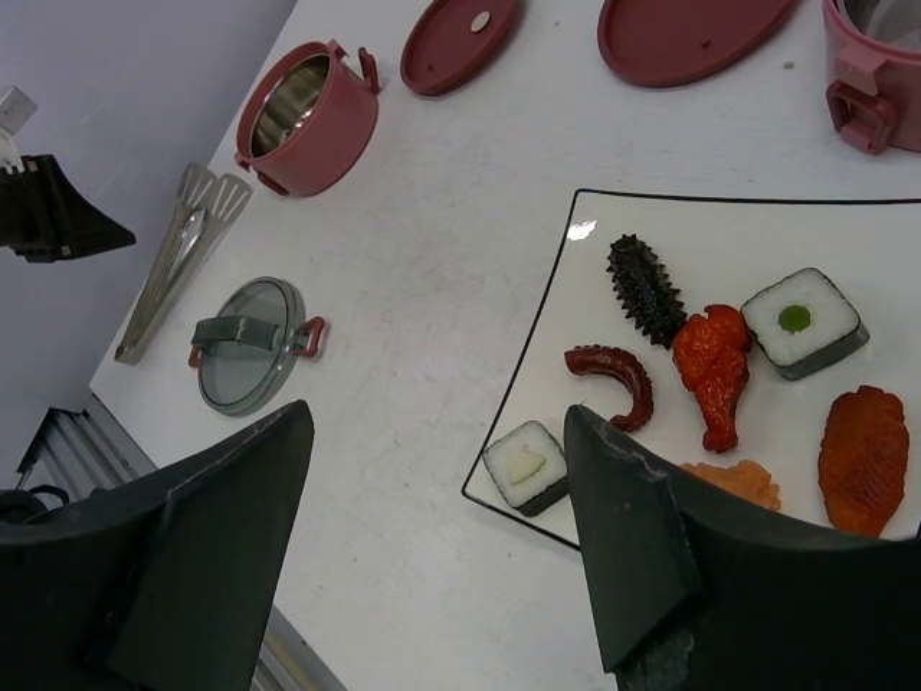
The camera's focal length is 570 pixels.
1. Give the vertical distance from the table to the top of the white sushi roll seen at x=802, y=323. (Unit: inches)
around 1.2 inches
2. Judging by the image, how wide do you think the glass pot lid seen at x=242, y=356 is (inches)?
around 3.7 inches
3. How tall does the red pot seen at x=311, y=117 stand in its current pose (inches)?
around 2.7 inches
